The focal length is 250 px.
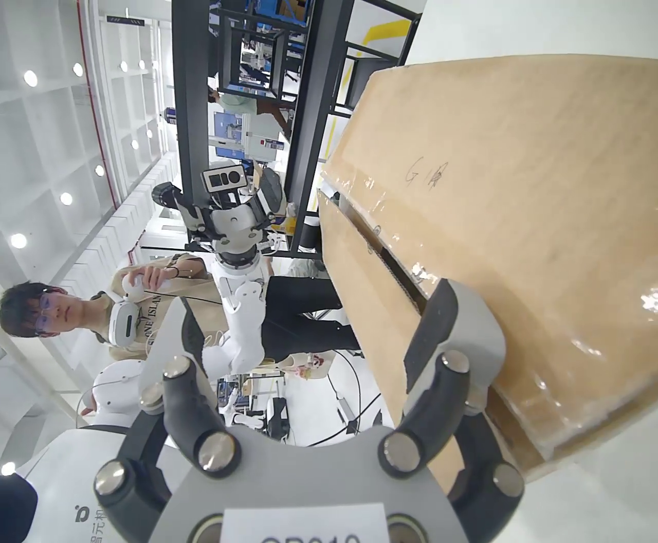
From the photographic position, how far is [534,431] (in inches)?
3.00

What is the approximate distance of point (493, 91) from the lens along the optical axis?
0.356ft

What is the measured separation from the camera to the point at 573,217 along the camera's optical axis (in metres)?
0.074

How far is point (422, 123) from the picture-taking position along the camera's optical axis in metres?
0.151

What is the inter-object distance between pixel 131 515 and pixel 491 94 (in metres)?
0.194

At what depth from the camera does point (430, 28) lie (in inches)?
15.31

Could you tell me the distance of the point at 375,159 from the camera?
0.197 metres

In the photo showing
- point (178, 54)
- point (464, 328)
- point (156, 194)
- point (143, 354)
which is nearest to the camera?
point (464, 328)

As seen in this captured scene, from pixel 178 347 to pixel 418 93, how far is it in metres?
0.200

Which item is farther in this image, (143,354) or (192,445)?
(143,354)

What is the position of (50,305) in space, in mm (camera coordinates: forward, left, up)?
(776, 901, -108)

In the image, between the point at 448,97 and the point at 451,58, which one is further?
the point at 451,58

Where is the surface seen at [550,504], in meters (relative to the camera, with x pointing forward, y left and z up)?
(0.214, -0.223, -0.225)

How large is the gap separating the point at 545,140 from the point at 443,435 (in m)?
0.107

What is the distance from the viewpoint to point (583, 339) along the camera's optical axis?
68 millimetres

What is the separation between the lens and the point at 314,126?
655 mm

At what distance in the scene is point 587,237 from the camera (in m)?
0.070

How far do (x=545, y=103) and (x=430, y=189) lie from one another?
61mm

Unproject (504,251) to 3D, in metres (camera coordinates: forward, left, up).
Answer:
(0.095, -0.071, 0.008)

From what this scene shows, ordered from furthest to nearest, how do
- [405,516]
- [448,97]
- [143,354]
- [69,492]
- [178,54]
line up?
[143,354] → [178,54] → [69,492] → [448,97] → [405,516]

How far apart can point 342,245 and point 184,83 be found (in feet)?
1.945

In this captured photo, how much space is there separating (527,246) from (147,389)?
0.450 feet

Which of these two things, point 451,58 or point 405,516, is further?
point 451,58
